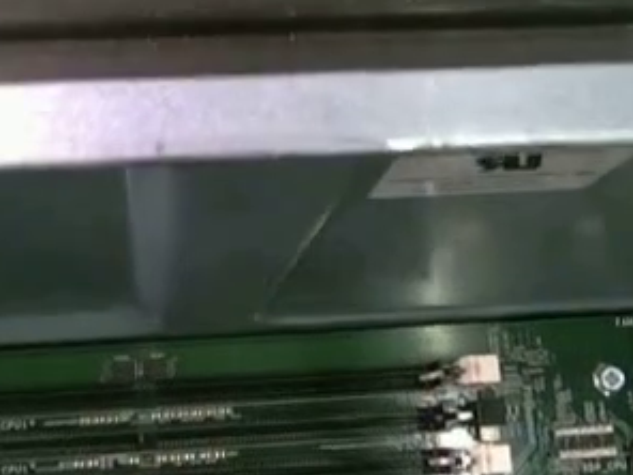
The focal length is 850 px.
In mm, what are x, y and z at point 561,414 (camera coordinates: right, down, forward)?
(61, 44, 221)

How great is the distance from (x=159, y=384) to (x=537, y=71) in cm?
15.0

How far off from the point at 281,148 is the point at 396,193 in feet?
0.168

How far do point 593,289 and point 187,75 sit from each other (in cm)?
15.5

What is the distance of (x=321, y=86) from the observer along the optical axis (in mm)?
67

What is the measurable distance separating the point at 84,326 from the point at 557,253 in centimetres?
9.9

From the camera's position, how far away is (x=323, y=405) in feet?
0.680

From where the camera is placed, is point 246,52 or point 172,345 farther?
point 172,345

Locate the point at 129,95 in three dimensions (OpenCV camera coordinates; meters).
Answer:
(-0.014, -0.011, 0.063)

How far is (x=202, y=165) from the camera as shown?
66 millimetres

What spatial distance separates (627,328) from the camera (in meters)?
0.231

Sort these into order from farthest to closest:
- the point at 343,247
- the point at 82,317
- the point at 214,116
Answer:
1. the point at 82,317
2. the point at 343,247
3. the point at 214,116

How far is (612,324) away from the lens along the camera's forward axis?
230mm

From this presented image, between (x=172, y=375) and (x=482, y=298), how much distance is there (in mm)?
74

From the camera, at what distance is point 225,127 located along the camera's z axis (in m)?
0.064

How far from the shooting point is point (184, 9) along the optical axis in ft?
0.214

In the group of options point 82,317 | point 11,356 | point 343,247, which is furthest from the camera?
point 11,356

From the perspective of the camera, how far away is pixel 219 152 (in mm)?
64

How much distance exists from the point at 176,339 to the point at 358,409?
0.156ft

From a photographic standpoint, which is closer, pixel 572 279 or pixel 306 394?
pixel 572 279

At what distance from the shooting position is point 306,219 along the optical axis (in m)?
0.123

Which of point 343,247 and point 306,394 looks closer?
point 343,247

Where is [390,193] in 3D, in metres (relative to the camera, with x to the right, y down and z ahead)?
(0.009, -0.006, 0.114)
